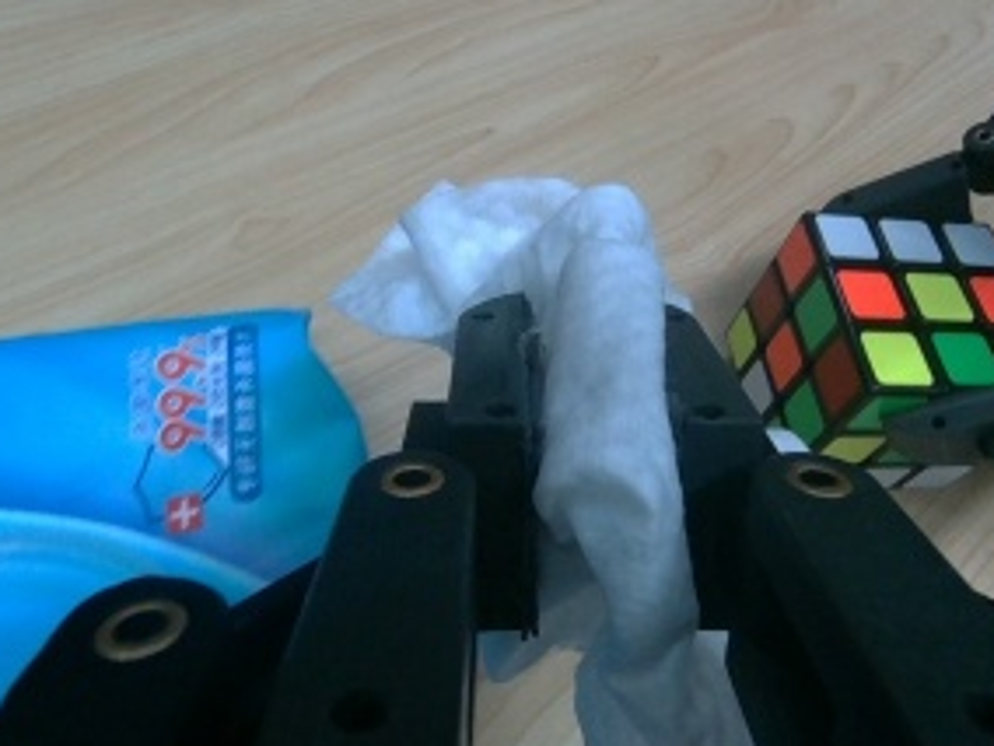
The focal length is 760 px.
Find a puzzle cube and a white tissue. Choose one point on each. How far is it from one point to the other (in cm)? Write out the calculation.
Puzzle cube: pixel (890, 320), depth ≈ 18.2 cm
White tissue: pixel (673, 702), depth ≈ 7.7 cm
Difference in the image plane ≈ 8.7 cm
Depth difference = 18.2 - 7.7 = 10.5 cm
Distance = sqrt(difference in the image plane^2 + depth difference^2) = sqrt(8.7^2 + 10.5^2) = 13.6 cm
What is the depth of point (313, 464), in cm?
15.0
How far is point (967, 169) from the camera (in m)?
0.20
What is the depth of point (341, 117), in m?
0.30
